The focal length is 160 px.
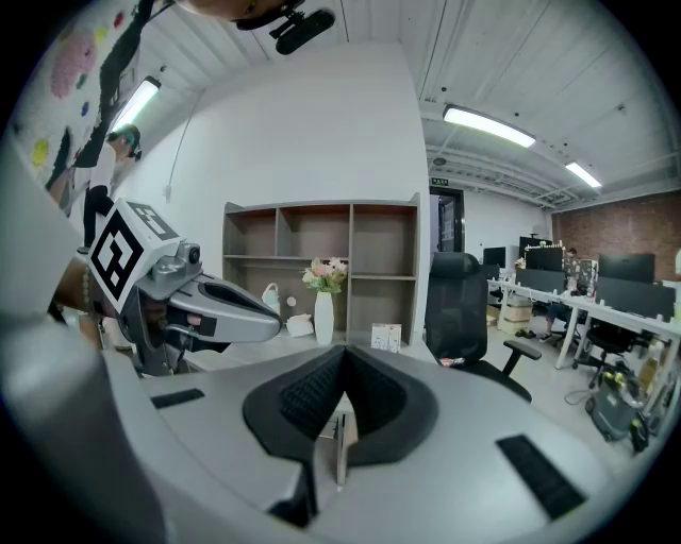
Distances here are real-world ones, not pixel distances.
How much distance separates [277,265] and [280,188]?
15.38 inches

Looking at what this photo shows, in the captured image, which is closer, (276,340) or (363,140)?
(276,340)

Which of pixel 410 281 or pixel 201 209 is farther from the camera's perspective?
pixel 201 209

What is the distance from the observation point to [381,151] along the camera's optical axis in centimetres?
66.2

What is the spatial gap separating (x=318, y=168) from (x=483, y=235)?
13.373 feet

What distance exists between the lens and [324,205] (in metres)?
0.60

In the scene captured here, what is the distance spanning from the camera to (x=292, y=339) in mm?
615

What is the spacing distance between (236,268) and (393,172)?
0.92 metres

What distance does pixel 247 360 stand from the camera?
0.45 meters

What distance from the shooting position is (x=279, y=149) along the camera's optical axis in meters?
0.72

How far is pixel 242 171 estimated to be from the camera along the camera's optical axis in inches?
29.58

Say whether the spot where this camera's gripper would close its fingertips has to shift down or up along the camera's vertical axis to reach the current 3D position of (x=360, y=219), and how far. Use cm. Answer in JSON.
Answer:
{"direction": "up", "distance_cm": 27.5}

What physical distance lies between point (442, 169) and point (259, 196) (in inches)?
143.09

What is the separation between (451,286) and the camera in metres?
0.91

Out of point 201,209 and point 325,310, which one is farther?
point 201,209

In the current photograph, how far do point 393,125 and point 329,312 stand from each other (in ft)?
3.15

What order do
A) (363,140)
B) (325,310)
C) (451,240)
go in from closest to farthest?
(325,310), (363,140), (451,240)

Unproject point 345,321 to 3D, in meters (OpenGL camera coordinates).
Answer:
(0.006, -0.241, -0.712)

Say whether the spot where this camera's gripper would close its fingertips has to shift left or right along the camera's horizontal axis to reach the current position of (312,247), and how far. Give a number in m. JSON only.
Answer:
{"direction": "left", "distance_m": 0.140}

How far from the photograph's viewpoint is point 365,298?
0.72m

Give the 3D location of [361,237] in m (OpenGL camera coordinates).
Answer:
(0.077, 0.141, -0.701)

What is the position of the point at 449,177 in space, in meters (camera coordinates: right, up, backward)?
(2.245, 1.941, -2.767)

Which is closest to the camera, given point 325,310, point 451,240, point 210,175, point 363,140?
point 325,310

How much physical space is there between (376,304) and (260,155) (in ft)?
3.34

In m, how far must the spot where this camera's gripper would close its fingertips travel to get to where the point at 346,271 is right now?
0.48

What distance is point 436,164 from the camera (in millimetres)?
2008

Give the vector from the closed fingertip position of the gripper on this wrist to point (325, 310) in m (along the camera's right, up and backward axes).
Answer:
(-0.063, -0.103, -0.476)
